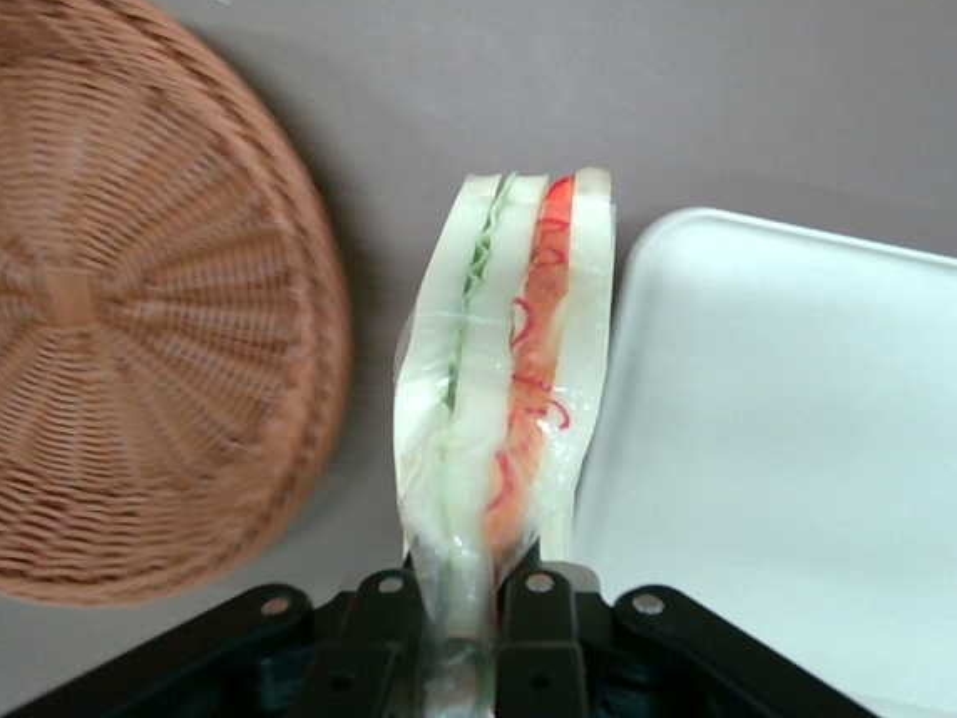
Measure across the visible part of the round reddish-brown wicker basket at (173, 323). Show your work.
Real size ≈ 25.5 cm
Edge pixels: (171, 19), (171, 591)
Apparent size = 591 - 19 = 572 px
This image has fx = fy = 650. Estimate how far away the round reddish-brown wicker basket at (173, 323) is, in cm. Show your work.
Distance = focal length × real size / apparent size = 650 × 25.5 / 572 = 29.0 cm
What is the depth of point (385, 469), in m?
0.345
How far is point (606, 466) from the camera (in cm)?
33.7
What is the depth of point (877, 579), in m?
0.344
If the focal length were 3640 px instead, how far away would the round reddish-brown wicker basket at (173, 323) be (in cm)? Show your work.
Distance = focal length × real size / apparent size = 3640 × 25.5 / 572 = 162.3 cm
